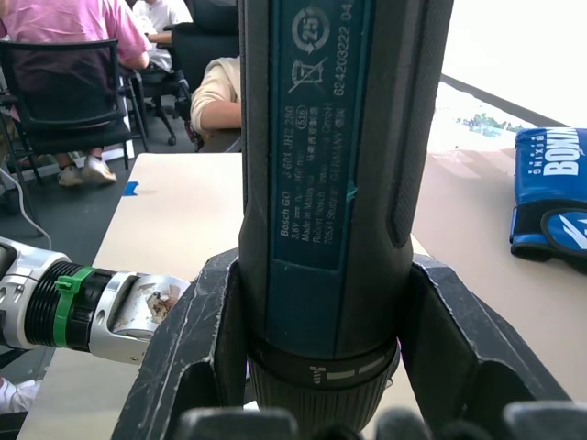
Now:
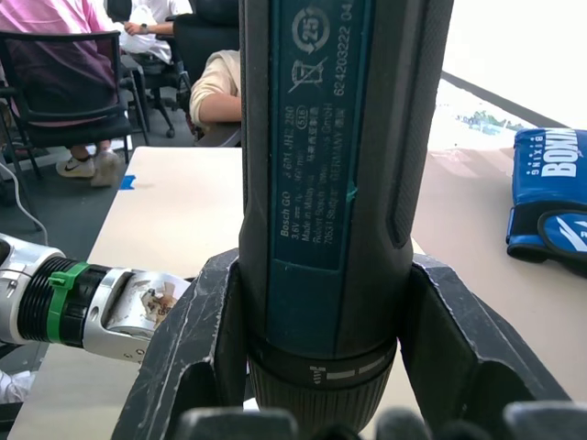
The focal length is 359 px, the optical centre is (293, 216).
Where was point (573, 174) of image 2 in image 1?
[575, 173]
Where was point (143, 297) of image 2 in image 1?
[148, 300]
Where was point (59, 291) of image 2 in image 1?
[65, 294]
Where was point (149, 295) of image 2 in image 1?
[155, 298]
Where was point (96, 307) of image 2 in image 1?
[102, 310]
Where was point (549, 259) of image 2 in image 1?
[554, 258]
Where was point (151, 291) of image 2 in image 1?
[157, 294]
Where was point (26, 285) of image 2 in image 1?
[32, 289]
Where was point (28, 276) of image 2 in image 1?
[35, 280]
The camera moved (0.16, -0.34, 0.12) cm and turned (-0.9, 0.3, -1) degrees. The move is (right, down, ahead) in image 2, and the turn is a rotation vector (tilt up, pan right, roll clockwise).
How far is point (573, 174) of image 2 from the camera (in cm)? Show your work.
In image 1: (575, 173)
Lens distortion: small
Corrected for the turn = (575, 173) rotated by (0.9, -0.3, 1) degrees = (573, 172)
Parallax in y = 172 - 174 = -2 px, too small to triangulate
Estimated depth ≈ 48.5 cm
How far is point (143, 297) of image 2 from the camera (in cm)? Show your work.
In image 1: (148, 300)
Lens distortion: small
Corrected for the turn = (148, 300) rotated by (0.9, -0.3, 1) degrees = (145, 292)
Parallax in y = 292 - 297 = -5 px, too small to triangulate
Estimated depth ≈ 22.3 cm
